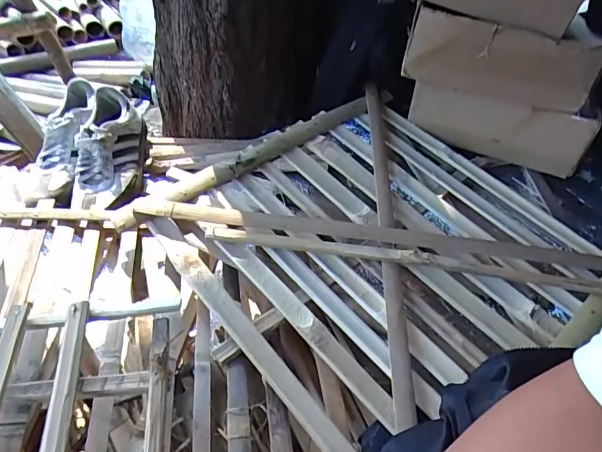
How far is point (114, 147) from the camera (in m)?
0.722
